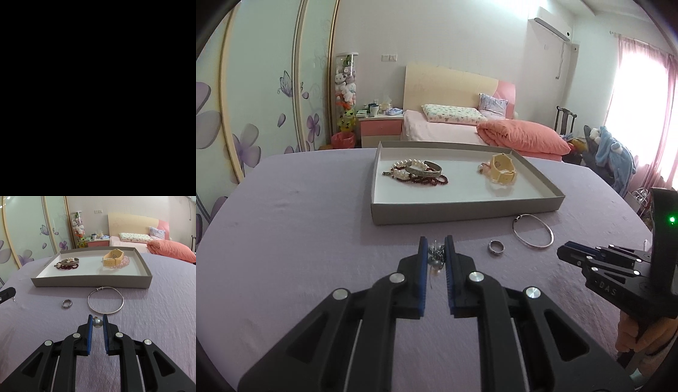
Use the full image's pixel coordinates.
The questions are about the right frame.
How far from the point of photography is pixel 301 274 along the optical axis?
0.149 m

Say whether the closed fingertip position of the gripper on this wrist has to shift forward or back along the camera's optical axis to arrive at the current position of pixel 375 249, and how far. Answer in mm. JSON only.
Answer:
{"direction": "forward", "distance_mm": 67}

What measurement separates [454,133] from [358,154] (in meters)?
1.253

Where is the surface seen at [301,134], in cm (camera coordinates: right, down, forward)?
(-105.3, -48.6, 111.0)

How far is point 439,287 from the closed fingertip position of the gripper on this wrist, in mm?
69

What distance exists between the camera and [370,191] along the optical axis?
11.07 inches

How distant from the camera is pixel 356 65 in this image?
154.5 cm

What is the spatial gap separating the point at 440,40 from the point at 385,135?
52.24 inches

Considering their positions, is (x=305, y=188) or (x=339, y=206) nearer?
(x=339, y=206)

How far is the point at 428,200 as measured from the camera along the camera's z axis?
0.280 metres

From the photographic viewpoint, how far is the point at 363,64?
156.1 cm

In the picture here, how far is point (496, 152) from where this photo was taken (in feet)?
1.428

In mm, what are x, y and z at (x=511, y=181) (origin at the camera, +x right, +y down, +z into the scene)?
(142, -30, 331)

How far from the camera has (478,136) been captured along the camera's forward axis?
1577 mm

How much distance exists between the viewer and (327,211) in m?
0.231

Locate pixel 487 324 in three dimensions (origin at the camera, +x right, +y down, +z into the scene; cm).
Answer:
(1.6, 4.0, 4.7)

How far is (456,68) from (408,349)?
2423 mm

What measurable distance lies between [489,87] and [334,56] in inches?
74.90

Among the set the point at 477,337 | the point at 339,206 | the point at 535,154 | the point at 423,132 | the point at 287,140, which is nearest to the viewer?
the point at 477,337

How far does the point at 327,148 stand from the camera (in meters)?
1.545

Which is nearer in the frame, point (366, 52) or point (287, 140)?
point (287, 140)

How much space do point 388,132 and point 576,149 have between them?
2305 millimetres

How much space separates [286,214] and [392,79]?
2092mm

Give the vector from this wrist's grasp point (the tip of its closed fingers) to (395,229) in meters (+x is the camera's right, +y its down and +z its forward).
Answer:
(-0.050, 0.006, 0.095)

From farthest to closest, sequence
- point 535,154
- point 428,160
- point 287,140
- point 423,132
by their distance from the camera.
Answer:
point 423,132, point 535,154, point 287,140, point 428,160

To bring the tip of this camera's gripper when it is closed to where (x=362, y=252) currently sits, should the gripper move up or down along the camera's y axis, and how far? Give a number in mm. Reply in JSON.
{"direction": "down", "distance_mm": 27}

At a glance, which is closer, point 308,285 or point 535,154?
point 308,285
